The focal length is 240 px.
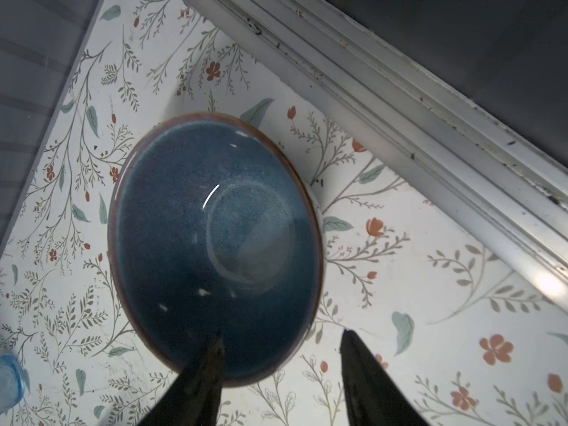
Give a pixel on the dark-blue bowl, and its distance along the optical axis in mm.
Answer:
[214,240], 200 mm

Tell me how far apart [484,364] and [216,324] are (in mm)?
169

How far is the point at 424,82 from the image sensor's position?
0.177 meters

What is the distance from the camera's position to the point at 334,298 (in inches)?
6.86

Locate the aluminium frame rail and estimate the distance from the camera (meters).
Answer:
(472, 154), 0.164 meters

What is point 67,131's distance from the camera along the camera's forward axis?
10.49 inches

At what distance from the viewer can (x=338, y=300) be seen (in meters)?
0.173

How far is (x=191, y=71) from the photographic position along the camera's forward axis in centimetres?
20.5

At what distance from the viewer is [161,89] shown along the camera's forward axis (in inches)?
8.55

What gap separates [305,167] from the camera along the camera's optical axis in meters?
0.175

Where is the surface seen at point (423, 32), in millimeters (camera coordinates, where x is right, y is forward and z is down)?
(89, 150, -108)

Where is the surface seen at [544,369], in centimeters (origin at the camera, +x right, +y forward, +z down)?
(14.5, 13.5, 8.1)

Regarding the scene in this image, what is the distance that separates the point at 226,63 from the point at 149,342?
19.8 centimetres

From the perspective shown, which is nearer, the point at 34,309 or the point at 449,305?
the point at 449,305

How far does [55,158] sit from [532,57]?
0.419 m

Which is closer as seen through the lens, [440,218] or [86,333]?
[440,218]

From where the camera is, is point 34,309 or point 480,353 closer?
point 480,353

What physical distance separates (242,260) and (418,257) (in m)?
0.125

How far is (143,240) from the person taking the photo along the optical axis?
0.557 ft
